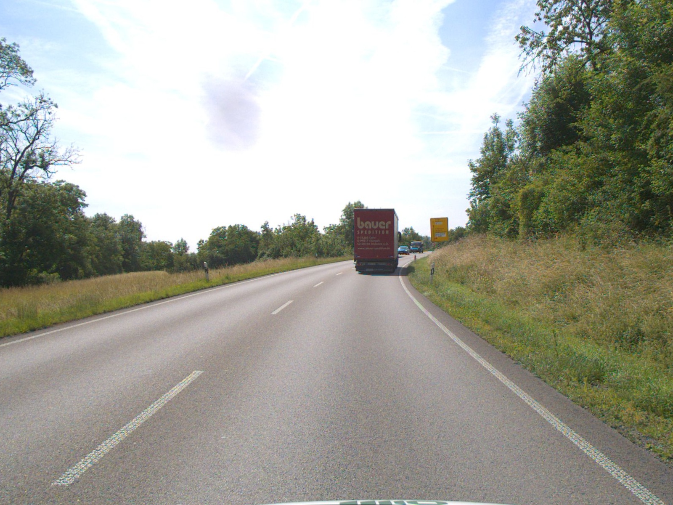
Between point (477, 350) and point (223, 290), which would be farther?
point (223, 290)

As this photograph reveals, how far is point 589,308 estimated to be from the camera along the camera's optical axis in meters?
14.4

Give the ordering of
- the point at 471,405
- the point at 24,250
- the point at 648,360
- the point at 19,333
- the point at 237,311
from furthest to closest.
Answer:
the point at 24,250 > the point at 237,311 > the point at 19,333 > the point at 648,360 > the point at 471,405

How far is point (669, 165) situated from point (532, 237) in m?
11.8

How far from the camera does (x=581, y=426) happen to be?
6.10m

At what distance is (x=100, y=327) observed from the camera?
13.7 m

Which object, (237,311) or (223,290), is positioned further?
(223,290)

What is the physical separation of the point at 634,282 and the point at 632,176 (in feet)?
19.1

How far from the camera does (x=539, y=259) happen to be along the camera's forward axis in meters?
20.8

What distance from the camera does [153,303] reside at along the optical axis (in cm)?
2003

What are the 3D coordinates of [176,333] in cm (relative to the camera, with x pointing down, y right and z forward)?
(141, -290, 1246)

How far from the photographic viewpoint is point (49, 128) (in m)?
64.2

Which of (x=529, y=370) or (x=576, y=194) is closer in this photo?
(x=529, y=370)

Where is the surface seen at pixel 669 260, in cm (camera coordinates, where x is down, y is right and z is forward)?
(15, 696, 1399)

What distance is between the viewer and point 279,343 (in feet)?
37.4

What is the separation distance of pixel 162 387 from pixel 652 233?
14.0 m

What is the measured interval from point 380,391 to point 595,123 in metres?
18.4

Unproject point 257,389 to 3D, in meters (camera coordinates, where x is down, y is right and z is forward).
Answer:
(1.44, -0.87, 7.53)

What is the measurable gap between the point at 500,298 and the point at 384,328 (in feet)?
29.4

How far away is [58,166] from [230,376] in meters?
62.0

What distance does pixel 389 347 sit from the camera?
35.6ft

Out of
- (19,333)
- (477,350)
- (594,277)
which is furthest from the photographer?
(594,277)

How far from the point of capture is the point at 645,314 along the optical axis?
1156cm
